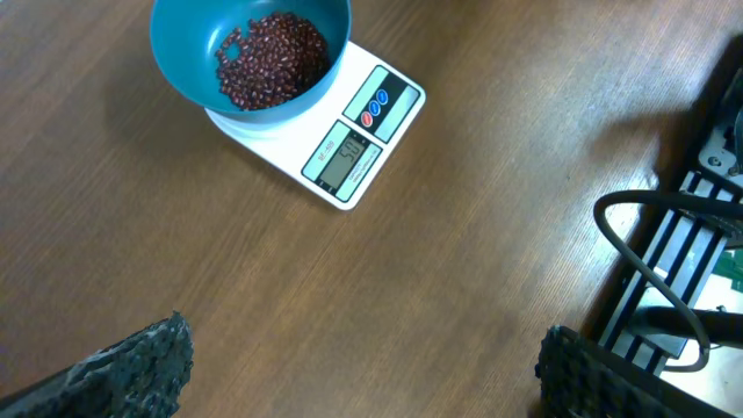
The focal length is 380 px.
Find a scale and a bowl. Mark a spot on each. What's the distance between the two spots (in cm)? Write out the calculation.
Scale: pixel (329, 146), depth ≈ 37.9 cm
Bowl: pixel (192, 23), depth ≈ 34.9 cm
Gap across the image ≈ 16.7 cm
Depth gap = 37.9 - 34.9 = 3.0 cm
Distance = √(gap across the image² + depth gap²) = √(16.7² + 3.0²) = 17.0 cm
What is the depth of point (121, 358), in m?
0.071
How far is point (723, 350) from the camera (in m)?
0.360
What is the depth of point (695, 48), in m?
0.420
